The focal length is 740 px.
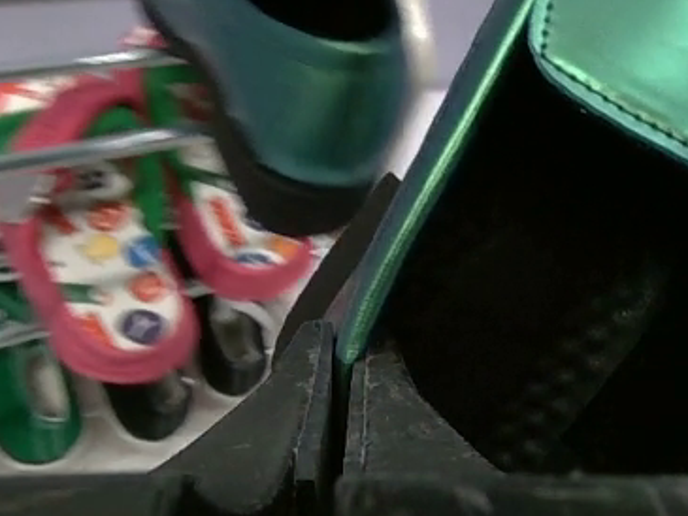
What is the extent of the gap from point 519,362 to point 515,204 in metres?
0.038

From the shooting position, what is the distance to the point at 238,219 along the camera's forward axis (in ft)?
1.663

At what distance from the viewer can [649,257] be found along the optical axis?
0.174m

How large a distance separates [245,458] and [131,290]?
15.60 inches

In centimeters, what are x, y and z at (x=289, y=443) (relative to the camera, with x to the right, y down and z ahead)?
(-0.6, 2.1, 8.5)

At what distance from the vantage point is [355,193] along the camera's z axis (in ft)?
1.100

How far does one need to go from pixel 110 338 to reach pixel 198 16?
0.195 meters

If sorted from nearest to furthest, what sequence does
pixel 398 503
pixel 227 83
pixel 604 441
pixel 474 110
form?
pixel 398 503, pixel 474 110, pixel 604 441, pixel 227 83

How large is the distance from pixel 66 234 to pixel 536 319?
1.202ft

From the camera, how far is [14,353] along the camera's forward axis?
574 mm

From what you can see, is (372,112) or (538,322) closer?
(538,322)

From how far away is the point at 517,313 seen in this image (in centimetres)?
17.8

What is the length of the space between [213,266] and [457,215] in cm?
33.8

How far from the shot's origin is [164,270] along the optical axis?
0.472 m

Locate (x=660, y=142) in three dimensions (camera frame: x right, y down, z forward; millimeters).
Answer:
(50, -18, 113)

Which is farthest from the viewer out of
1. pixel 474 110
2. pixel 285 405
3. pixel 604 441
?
pixel 604 441

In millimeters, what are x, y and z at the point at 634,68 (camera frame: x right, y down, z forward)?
(46, -30, 116)

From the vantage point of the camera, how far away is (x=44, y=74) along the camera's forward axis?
53.6 cm

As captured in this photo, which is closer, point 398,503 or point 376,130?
point 398,503

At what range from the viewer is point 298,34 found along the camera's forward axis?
0.974 feet

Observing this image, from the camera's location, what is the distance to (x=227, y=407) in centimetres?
64.2

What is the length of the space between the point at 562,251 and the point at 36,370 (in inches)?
19.52
